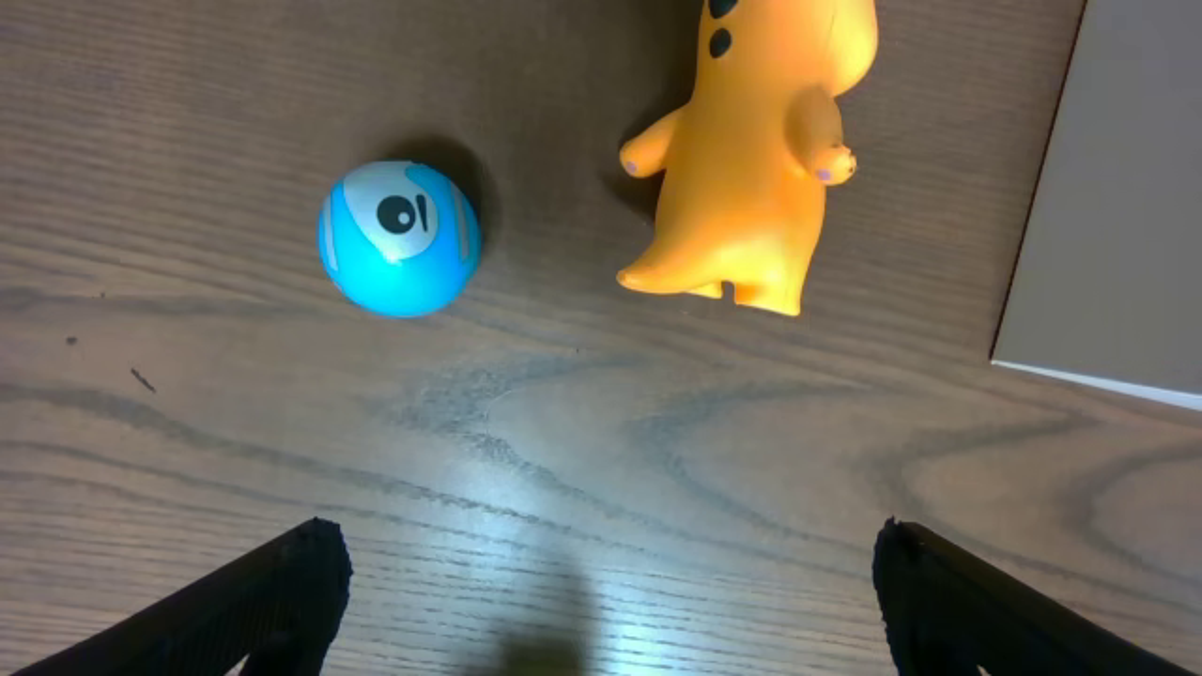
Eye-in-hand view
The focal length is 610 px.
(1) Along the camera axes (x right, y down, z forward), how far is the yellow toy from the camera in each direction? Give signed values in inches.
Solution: (1.9, -2.6, 8.2)
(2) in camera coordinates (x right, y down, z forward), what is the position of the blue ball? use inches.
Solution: (-2.8, -1.5, 8.2)
